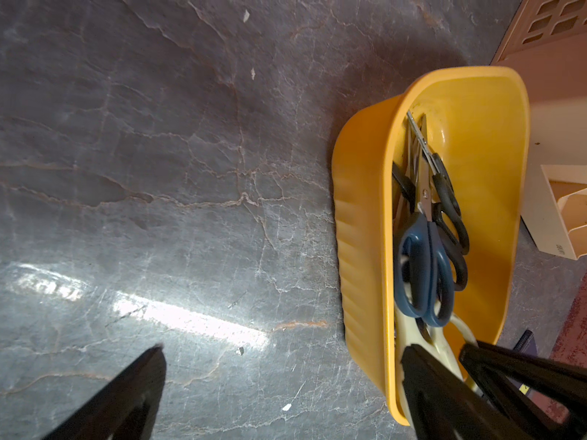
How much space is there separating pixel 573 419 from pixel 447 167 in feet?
0.62

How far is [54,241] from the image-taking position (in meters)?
0.12

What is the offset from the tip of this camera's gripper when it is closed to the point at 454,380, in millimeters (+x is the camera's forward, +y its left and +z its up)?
(-20, -51, 5)

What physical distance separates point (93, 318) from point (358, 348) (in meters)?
0.19

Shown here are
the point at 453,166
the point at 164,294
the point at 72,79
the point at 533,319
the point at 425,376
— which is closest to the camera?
the point at 425,376

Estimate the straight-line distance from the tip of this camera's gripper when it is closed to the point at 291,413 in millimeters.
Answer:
173

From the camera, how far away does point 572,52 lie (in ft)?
0.70

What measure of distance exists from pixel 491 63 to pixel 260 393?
38.3cm

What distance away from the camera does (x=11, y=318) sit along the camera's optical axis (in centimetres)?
11.7

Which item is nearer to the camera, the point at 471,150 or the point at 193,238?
the point at 193,238

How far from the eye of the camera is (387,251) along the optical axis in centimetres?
14.4

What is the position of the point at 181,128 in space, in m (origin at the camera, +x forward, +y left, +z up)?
(0.139, 0.065, 0.049)

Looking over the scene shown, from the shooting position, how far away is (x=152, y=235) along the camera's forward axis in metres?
0.14

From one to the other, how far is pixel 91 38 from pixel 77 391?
0.582 feet

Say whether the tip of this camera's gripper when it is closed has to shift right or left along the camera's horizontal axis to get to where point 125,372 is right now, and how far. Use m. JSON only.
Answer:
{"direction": "left", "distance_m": 0.050}

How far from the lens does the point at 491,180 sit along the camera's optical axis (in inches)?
9.02

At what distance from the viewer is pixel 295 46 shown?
163 mm

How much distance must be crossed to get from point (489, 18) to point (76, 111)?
367 mm

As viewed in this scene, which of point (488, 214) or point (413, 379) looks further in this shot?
point (488, 214)

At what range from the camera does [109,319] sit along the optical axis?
13.8 centimetres

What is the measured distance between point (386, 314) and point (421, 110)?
171 mm

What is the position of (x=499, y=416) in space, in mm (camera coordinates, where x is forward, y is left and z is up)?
(64, -51, -46)

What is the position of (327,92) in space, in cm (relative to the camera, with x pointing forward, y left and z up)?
(18.2, -2.5, 8.8)

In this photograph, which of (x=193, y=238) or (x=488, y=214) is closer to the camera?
(x=193, y=238)

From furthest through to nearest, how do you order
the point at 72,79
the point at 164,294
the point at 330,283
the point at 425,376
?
the point at 330,283 → the point at 164,294 → the point at 72,79 → the point at 425,376

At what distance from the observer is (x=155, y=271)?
146 mm

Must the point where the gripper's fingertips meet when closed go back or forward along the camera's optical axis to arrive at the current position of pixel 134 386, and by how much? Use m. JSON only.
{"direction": "back", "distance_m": 0.021}
